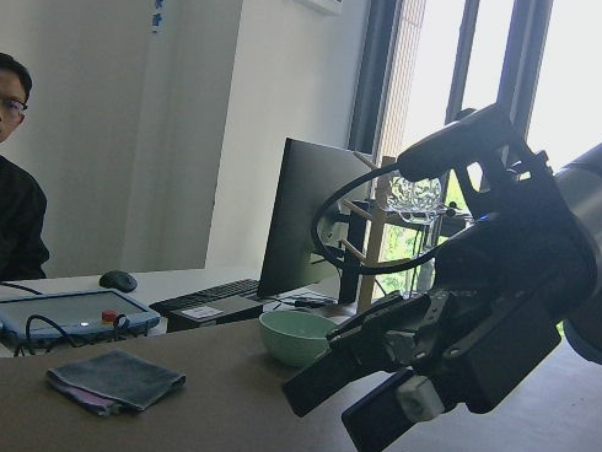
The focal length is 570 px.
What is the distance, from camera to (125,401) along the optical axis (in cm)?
66.7

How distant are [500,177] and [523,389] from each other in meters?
0.71

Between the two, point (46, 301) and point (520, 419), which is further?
point (46, 301)

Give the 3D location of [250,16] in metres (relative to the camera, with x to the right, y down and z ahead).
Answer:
(-0.228, -0.941, 2.551)

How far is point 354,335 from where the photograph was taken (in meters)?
0.34

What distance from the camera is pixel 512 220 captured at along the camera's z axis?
0.32 meters

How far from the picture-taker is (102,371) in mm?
733

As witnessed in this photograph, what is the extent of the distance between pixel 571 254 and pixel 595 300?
9.8 cm

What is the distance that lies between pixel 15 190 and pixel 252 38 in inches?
51.58

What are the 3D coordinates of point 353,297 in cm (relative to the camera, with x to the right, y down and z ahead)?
(12.1, 16.7, 132.8)

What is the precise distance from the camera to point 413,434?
708 mm

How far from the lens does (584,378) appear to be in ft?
3.37

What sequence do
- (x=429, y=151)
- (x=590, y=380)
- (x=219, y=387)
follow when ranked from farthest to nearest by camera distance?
(x=590, y=380) > (x=219, y=387) > (x=429, y=151)

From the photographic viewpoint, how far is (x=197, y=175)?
2684 millimetres

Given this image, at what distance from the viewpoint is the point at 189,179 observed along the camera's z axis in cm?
271.5

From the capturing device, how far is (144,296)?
1.45 meters

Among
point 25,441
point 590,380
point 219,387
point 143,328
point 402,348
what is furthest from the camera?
point 143,328

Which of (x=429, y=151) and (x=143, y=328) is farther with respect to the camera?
(x=143, y=328)

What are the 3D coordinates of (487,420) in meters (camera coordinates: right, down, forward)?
(0.253, 0.265, 0.778)

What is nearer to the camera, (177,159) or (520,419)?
(520,419)

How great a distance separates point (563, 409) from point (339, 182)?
67.4cm

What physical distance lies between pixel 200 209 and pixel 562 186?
243.7 cm

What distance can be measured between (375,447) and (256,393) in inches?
20.34
